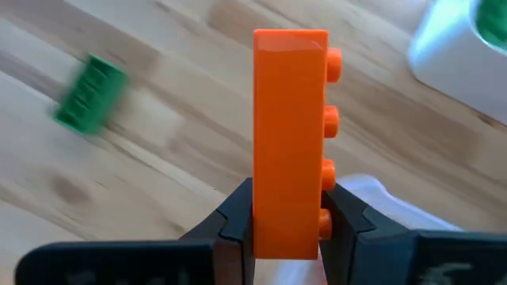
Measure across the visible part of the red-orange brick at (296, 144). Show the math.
True size ~ 6.6 cm
Edge pixels: (296, 259), (298, 29)
Size in the image = sqrt((298 - 296)**2 + (259 - 29)**2) = 230 px
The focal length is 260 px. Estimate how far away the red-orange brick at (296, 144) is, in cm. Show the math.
Depth = focal length * true size / size in the image = 260 * 6.6 / 230 = 7.5 cm
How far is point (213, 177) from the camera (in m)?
0.239
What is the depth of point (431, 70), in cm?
23.2
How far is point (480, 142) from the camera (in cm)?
25.0
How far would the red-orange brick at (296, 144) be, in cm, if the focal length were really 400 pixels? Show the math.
Depth = focal length * true size / size in the image = 400 * 6.6 / 230 = 11.5 cm
